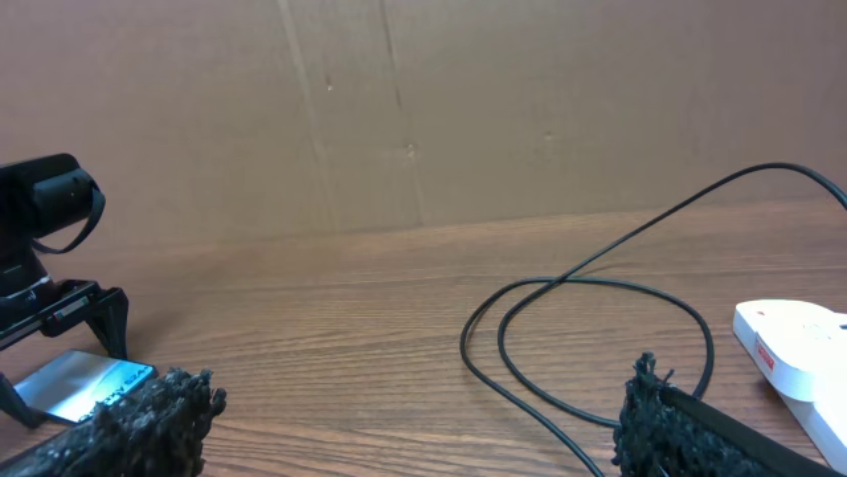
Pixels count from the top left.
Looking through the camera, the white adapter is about 10.6 inches away.
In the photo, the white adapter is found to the right of the gripper.
